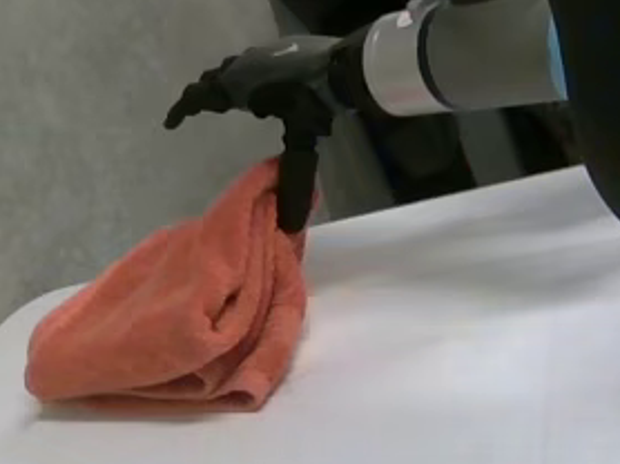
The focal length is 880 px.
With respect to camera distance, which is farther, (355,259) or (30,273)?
(30,273)

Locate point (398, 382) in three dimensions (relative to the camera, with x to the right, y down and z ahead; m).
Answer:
(0.047, 0.083, 0.516)

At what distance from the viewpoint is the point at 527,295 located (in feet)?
1.801

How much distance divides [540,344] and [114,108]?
0.762 metres

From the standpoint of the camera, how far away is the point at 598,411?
17.32 inches

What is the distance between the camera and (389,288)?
0.617 meters

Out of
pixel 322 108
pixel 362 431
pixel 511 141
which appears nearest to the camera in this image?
pixel 362 431

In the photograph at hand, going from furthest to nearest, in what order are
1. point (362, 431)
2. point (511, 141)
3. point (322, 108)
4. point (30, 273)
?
point (511, 141)
point (30, 273)
point (322, 108)
point (362, 431)

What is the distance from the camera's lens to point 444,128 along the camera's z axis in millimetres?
1831

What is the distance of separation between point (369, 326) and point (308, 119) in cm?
13.8

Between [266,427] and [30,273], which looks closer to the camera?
[266,427]

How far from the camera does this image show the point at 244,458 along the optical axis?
1.636ft

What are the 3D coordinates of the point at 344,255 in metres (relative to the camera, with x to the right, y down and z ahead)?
(0.025, 0.017, 0.693)

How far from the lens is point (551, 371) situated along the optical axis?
1.568 ft

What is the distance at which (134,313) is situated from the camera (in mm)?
575

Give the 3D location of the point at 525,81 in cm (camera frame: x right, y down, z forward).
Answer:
(11.3, -8.1, 48.1)

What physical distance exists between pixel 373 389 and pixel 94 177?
2.104 feet

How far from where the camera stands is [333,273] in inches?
26.40

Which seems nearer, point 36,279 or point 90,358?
point 90,358

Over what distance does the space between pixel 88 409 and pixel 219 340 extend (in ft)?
0.516

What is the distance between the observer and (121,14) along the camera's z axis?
118.7 centimetres

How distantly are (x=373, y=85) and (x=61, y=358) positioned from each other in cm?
27.7

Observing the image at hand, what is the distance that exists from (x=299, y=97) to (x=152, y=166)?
64.5 centimetres
